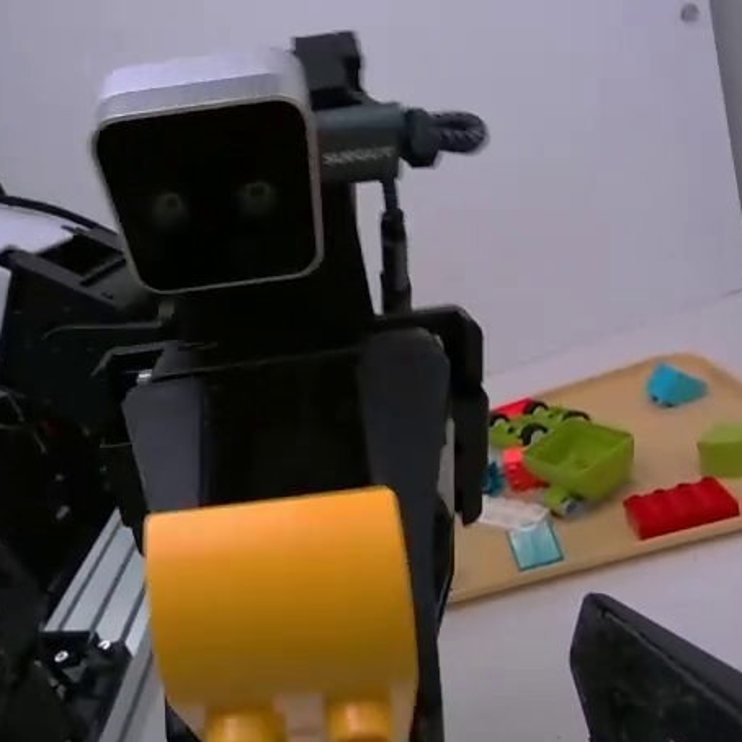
TCP correction for the block near (283, 607) (cm) = left 0.1 and up 1.8
the block near (283, 607) depth estimate (cm) = 7.5
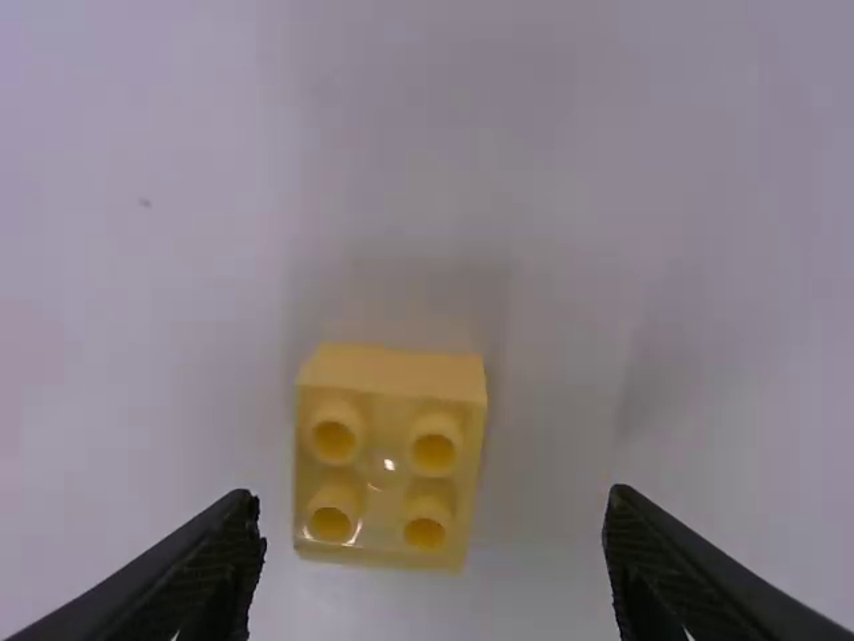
TCP correction for the yellow two-by-two block near (388, 461) (cm) = left 0.7 and up 1.4
the yellow two-by-two block near (388, 461) depth estimate (cm) = 8.8
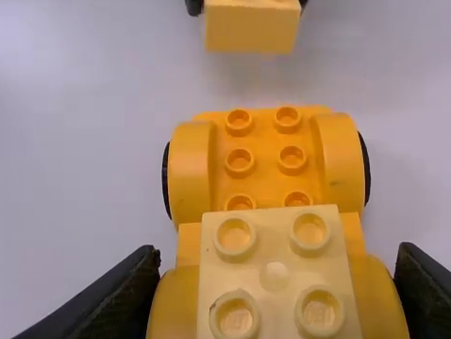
the pale yellow block near (274, 279) depth estimate (cm) = 7.6
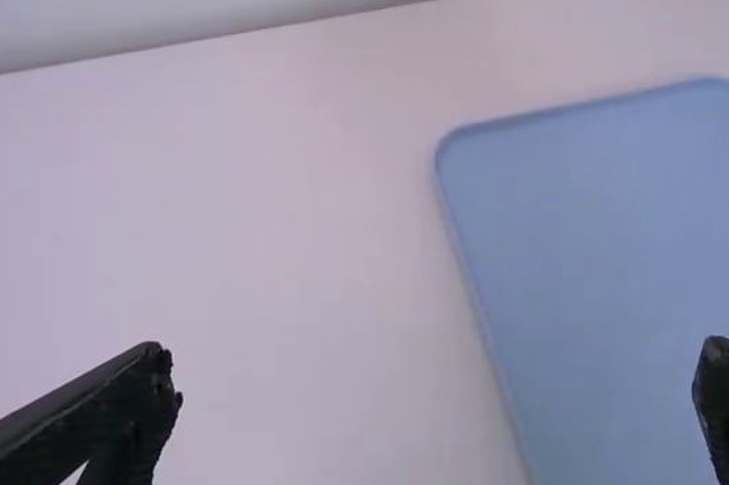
the blue tray near (638, 250) depth estimate (cm) = 36.7
